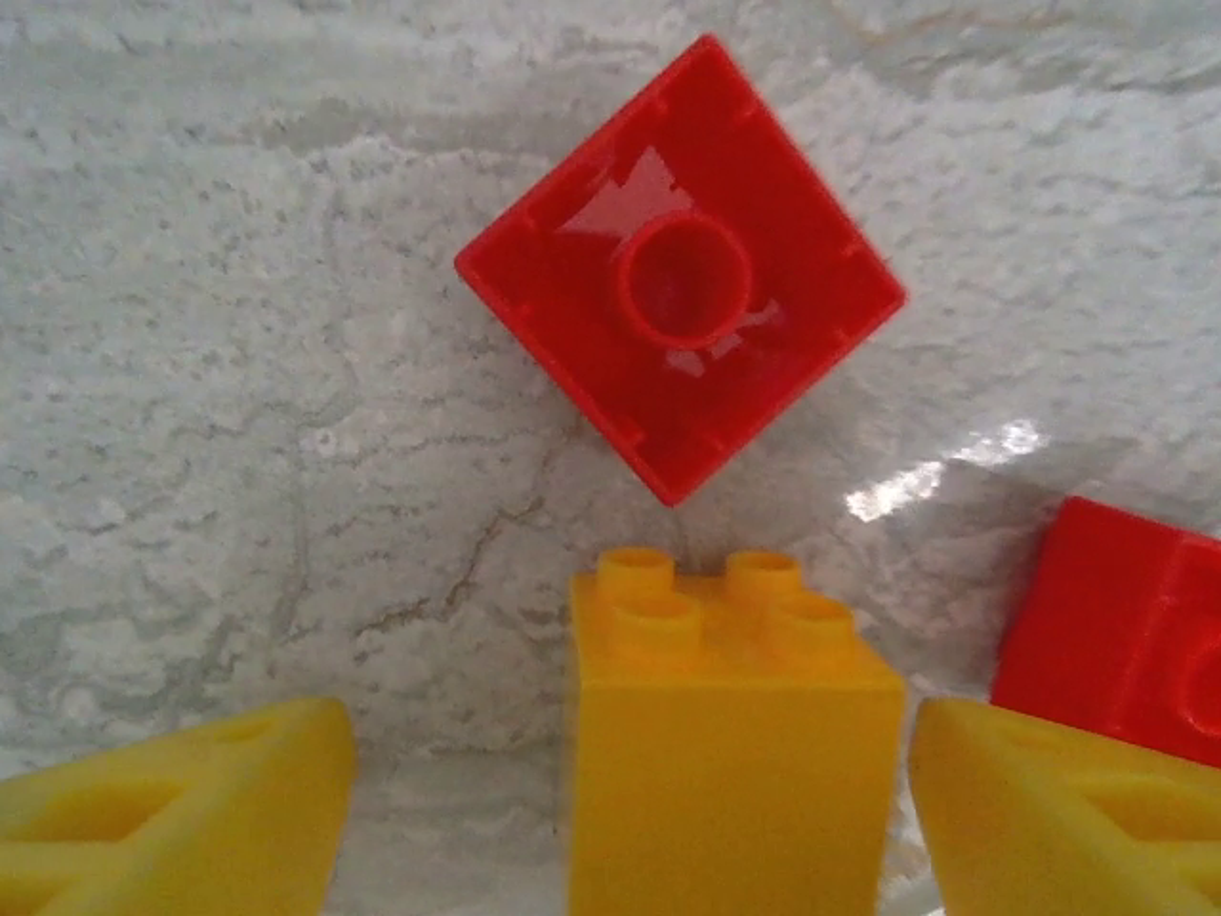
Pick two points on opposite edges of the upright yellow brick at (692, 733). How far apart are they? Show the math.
Real size ~ 3.2 cm
Edges: (576, 732), (901, 736)
Size in the image = sqrt((901 - 576)**2 + (736 - 732)**2) = 325 px
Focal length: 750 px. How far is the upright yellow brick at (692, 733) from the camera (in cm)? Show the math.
Depth = focal length * real size / size in the image = 750 * 3.2 / 325 = 7.4 cm
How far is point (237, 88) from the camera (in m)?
0.085
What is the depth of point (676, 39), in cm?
8.9
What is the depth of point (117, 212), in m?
0.086
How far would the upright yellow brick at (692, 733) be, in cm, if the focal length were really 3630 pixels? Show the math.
Depth = focal length * real size / size in the image = 3630 * 3.2 / 325 = 35.7 cm
